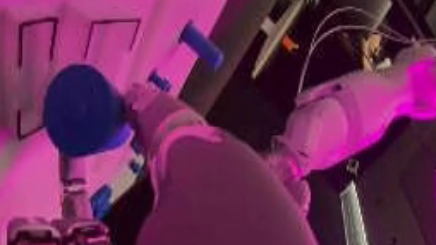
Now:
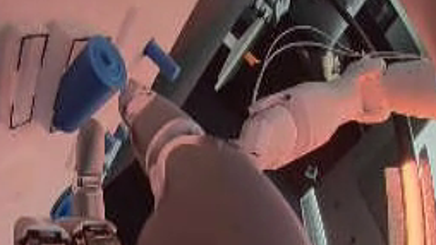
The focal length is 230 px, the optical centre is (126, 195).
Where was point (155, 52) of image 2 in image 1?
[193, 36]
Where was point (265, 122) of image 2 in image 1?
[314, 116]
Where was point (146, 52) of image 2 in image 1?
[183, 36]
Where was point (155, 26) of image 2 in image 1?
[193, 6]
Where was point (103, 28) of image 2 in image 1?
[132, 8]
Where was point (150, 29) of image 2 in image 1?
[187, 10]
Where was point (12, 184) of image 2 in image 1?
[32, 191]
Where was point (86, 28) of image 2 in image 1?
[111, 8]
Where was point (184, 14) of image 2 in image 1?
out of view
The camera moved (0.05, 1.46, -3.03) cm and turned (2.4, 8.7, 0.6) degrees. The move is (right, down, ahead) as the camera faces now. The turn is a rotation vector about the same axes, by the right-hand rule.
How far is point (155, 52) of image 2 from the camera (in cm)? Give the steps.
Same point in image 1: (193, 36)
Lens distortion: too large to triangulate
Depth ≈ 22.9 cm
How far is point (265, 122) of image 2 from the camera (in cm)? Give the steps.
Same point in image 1: (314, 116)
Lens distortion: too large to triangulate
Depth ≈ 35.1 cm
